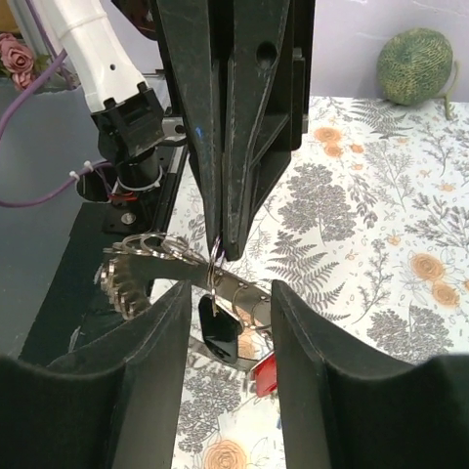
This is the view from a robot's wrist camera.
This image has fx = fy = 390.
| the green ball near (414,63) real width | 11.4 centimeters |
| camera depth of the green ball near (414,63) | 60.6 centimeters |
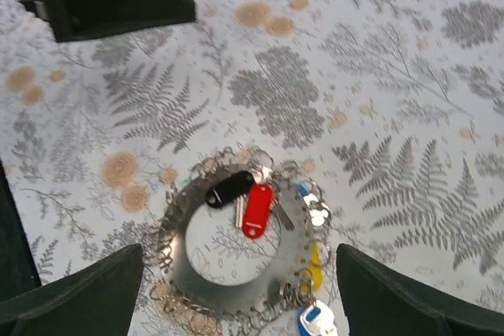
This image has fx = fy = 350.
| the red key near (260,200) real width | 2.1 centimeters |
| camera depth of the red key near (260,200) | 30.5 centimeters |
